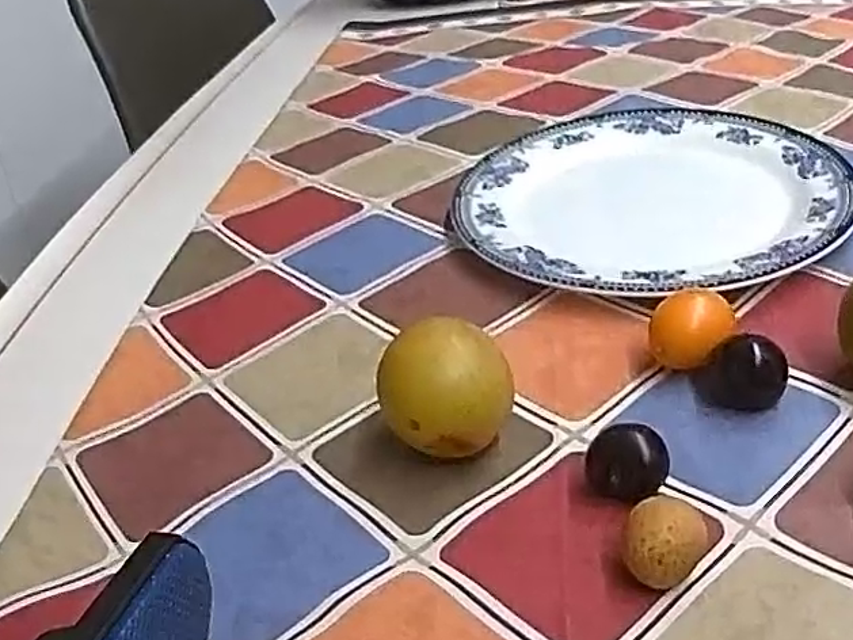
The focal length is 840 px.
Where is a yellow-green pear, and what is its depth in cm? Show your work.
Location: (444, 385)
Edges: (444, 316), (444, 461)
Span in pixels = 461 − 316 = 145 px
True span ≈ 5.1 cm
Depth = focal length × true span ÷ span in pixels = 840 × 5.1 ÷ 145 = 29.5 cm
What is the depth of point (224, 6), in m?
1.071
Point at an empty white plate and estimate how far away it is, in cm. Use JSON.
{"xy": [652, 210], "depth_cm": 44.4}
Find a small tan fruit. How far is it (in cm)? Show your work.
Location: (663, 540)
Edges: (628, 573), (695, 507)
Span in pixels = √((695 − 628)² + (573 − 507)²) = 94 px
True span ≈ 2.8 cm
Depth = focal length × true span ÷ span in pixels = 840 × 2.8 ÷ 94 = 25.0 cm
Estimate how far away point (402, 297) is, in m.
0.400
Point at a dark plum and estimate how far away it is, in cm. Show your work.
Location: (747, 373)
Edges: (718, 408), (775, 344)
Span in pixels = √((775 − 718)² + (408 − 344)²) = 86 px
True span ≈ 3.2 cm
Depth = focal length × true span ÷ span in pixels = 840 × 3.2 ÷ 86 = 31.3 cm
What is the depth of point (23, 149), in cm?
109.7
